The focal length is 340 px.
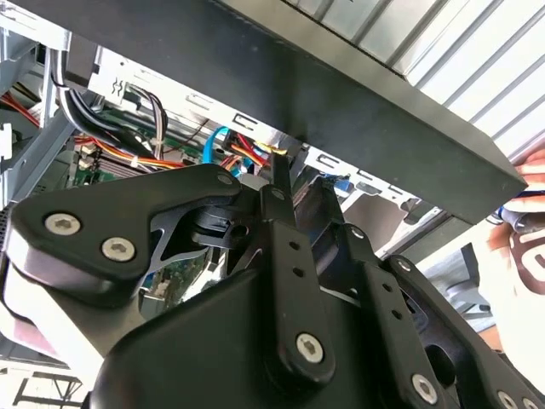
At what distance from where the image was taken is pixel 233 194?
0.109 metres

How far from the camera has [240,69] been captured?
0.134 m

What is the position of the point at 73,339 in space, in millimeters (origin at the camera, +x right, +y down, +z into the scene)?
(-38, 26, 64)

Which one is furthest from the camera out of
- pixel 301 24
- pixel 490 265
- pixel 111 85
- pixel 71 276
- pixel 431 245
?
pixel 490 265

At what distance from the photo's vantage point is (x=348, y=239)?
117 mm

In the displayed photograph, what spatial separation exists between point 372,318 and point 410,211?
0.441 feet

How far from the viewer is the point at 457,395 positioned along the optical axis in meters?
0.084

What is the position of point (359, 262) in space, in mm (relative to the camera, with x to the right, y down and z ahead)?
(27, 19, 104)

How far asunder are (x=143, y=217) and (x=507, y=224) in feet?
2.497

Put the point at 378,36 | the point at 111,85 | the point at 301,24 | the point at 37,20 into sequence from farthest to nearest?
1. the point at 378,36
2. the point at 111,85
3. the point at 301,24
4. the point at 37,20

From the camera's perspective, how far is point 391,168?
170 millimetres

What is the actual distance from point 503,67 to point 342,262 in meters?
0.314

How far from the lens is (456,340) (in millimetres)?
92

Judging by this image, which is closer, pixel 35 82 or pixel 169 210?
pixel 169 210

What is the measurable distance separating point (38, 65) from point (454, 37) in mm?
364

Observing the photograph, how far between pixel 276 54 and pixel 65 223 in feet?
0.319

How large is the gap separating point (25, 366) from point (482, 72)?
554 millimetres

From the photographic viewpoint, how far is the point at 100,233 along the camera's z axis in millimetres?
70

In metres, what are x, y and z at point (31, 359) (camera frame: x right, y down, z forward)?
(-0.261, 0.170, 0.363)

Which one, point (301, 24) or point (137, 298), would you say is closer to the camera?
point (137, 298)

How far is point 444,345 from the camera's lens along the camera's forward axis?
3.73 inches

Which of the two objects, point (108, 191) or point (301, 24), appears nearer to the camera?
point (108, 191)

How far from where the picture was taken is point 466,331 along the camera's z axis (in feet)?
0.310
